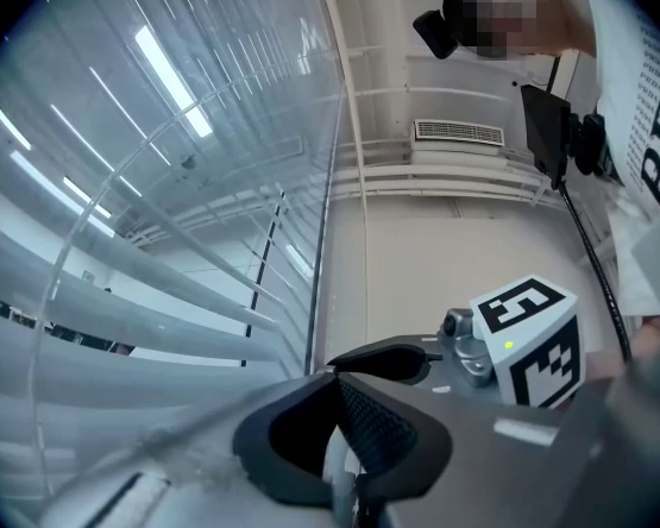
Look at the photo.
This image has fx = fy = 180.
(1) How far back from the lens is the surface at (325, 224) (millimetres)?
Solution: 203 millimetres.
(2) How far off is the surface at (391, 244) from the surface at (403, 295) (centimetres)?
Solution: 48.8 centimetres.
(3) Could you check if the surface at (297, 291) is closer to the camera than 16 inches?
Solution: Yes.
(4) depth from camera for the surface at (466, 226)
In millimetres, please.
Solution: 1626 millimetres.
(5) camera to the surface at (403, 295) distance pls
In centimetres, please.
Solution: 136.3 centimetres.
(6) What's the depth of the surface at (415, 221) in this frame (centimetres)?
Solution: 169.1 centimetres.
